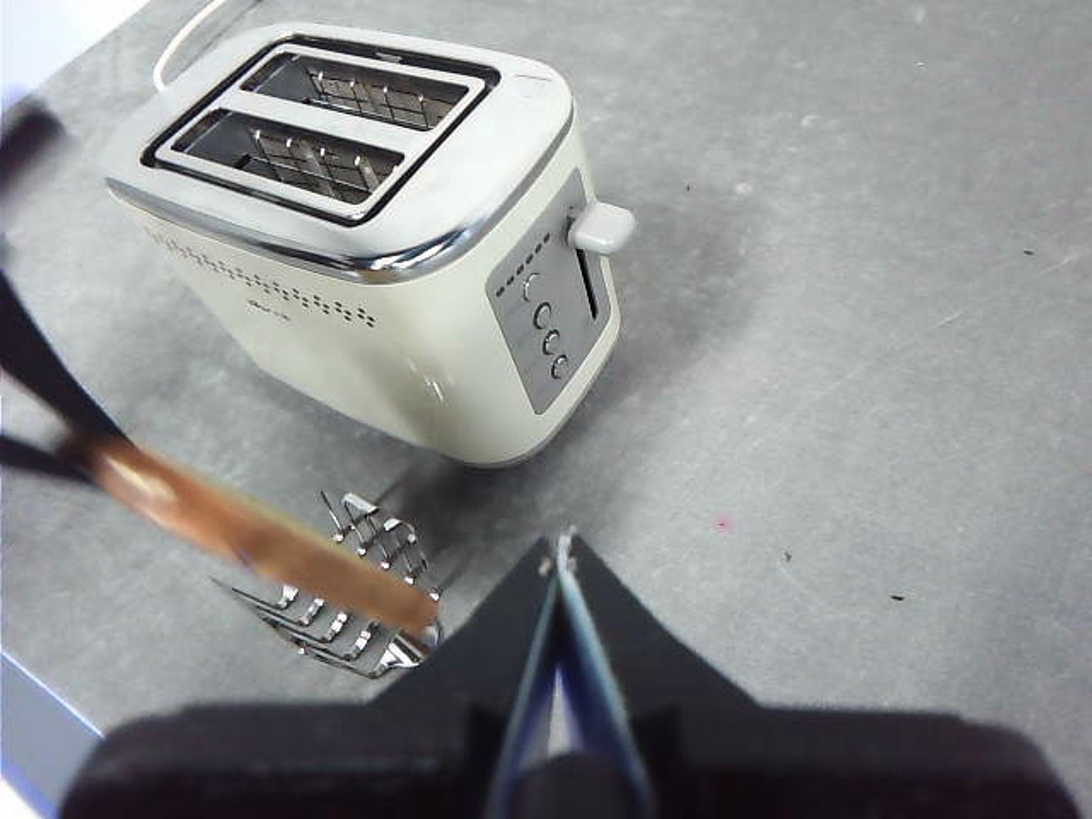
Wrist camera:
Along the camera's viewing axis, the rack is four hundred eleven millimetres out.
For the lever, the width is twenty-eight millimetres.
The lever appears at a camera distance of three hundred sixty-four millimetres.
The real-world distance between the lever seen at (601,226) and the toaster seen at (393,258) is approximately one hundred four millimetres.
